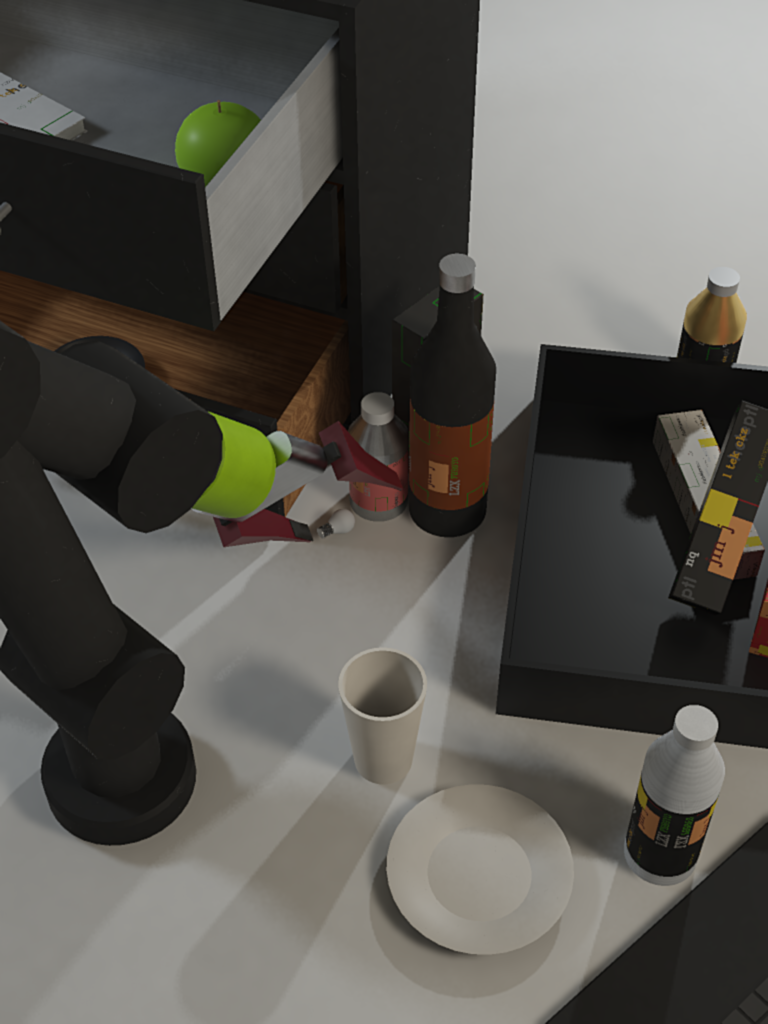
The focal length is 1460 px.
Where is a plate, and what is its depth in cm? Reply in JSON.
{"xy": [480, 869], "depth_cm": 116.9}
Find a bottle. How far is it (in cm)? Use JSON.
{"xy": [386, 448], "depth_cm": 135.0}
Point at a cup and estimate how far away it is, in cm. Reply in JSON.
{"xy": [382, 696], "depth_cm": 121.8}
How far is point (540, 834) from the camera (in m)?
1.180
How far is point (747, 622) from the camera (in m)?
1.332
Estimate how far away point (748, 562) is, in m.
1.348
